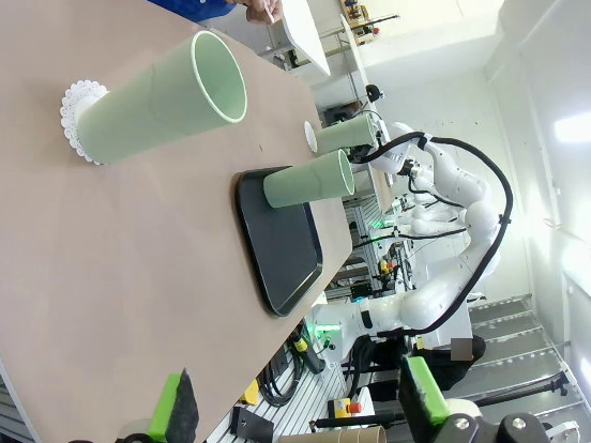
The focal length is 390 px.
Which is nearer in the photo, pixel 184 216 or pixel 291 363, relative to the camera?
pixel 184 216

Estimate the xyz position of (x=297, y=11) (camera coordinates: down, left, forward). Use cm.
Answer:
(-88.4, -0.3, 147.1)

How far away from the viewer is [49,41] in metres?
0.313

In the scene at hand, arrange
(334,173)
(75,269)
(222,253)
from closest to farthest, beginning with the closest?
(75,269) < (222,253) < (334,173)

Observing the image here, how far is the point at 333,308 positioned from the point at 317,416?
1.124ft

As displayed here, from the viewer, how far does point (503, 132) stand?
4.727 m

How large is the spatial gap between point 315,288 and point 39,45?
0.728m

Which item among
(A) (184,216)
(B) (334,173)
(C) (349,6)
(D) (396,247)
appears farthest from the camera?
(C) (349,6)

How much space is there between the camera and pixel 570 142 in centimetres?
296.6

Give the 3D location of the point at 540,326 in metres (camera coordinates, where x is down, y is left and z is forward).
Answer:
(1.392, -3.277, 4.352)

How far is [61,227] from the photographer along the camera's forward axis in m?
0.307

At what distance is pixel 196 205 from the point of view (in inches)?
20.38

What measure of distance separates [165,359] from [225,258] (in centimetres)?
19.7

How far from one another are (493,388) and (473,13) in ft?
15.394

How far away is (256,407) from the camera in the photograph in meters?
0.793

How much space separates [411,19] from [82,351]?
530.5cm

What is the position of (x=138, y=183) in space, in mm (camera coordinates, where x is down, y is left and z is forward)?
(-44, 179, 419)

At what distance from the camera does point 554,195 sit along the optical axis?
11.495 feet

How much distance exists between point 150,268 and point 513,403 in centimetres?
408.3

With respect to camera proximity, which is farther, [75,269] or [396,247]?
[396,247]

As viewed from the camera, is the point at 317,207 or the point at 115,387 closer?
the point at 115,387

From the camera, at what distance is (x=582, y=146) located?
2730mm

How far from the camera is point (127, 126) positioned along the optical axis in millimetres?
317
